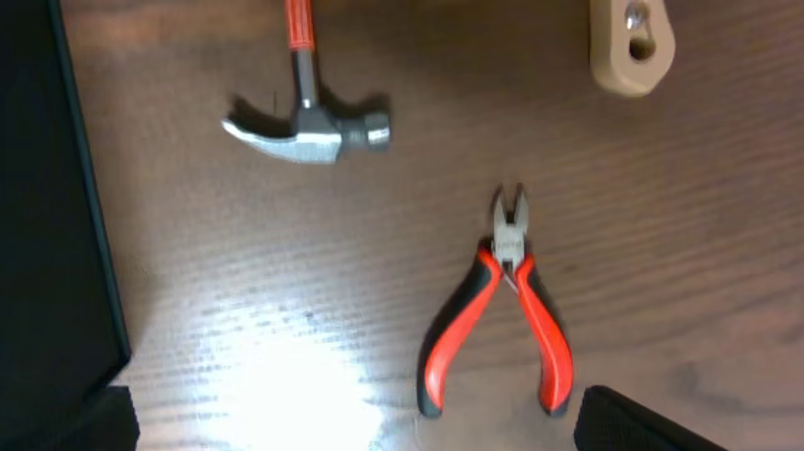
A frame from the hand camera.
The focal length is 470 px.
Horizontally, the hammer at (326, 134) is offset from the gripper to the left.
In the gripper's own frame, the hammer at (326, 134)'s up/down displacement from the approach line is 1.5 in up.
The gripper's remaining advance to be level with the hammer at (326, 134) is 4.5 in.
